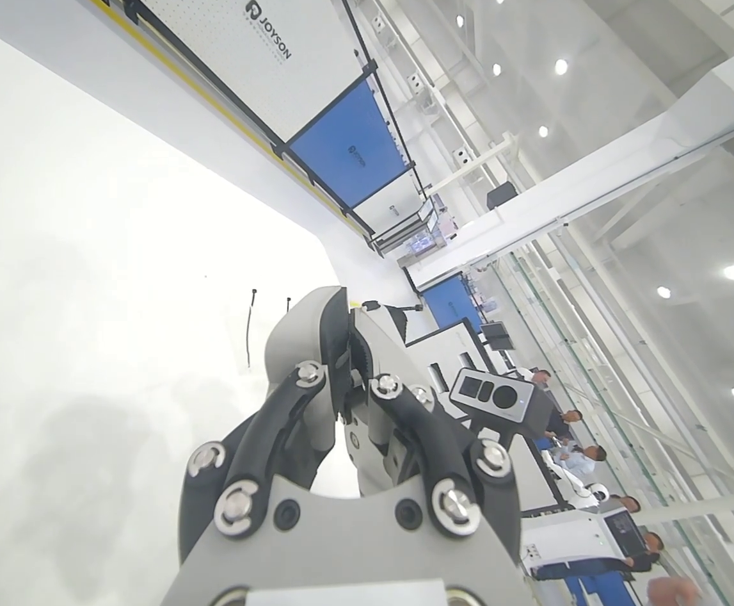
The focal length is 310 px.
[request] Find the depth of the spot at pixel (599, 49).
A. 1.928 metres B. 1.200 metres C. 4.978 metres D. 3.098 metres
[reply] D. 3.098 metres
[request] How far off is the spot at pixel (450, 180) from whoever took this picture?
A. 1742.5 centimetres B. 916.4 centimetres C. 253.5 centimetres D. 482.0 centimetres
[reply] D. 482.0 centimetres
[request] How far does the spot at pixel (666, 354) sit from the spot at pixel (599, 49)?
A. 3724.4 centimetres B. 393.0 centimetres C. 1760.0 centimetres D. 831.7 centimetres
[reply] B. 393.0 centimetres
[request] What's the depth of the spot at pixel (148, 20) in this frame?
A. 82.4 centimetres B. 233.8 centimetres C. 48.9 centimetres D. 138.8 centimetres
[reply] D. 138.8 centimetres
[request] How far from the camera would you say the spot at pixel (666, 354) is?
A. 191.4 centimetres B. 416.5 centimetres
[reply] B. 416.5 centimetres
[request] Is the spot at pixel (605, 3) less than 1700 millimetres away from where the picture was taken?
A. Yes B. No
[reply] B. No
